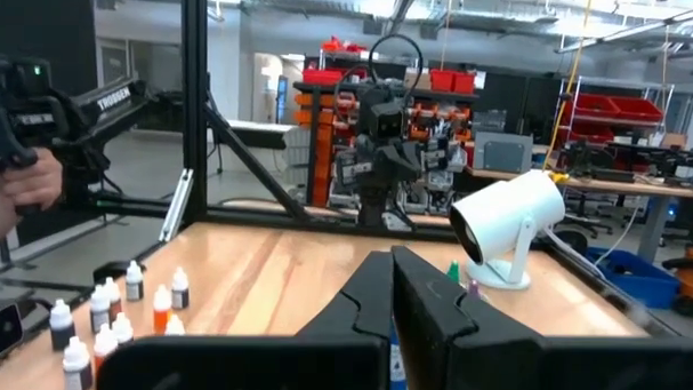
the small stand at 506,223 range from camera:
0.54 m
the spot at pixel 512,168 range from camera:
2.23 m
the spot at pixel 73,358 range from camera:
0.31 m
the spot at pixel 465,97 range from camera:
2.18 m
the spot at pixel 226,292 range from camera:
0.50 m
